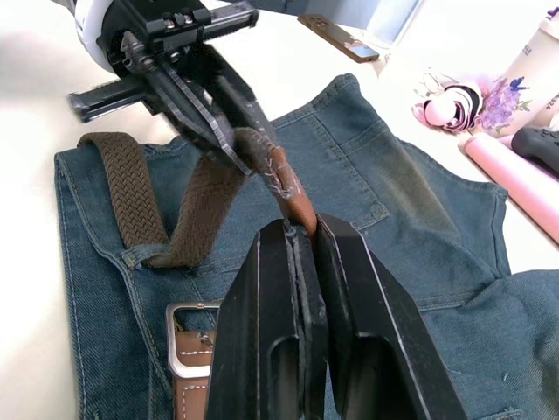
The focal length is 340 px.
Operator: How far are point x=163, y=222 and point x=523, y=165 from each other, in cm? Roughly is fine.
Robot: Looks like 46 cm.
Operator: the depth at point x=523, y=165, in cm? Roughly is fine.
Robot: I'd estimate 44 cm.
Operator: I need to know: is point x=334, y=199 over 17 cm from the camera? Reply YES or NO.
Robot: YES
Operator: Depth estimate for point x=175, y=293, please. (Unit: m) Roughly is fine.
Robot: 0.20 m or so.
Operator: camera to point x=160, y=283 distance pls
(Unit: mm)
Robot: I'd say 198 mm.
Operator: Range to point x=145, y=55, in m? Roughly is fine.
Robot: Estimated at 0.16 m.
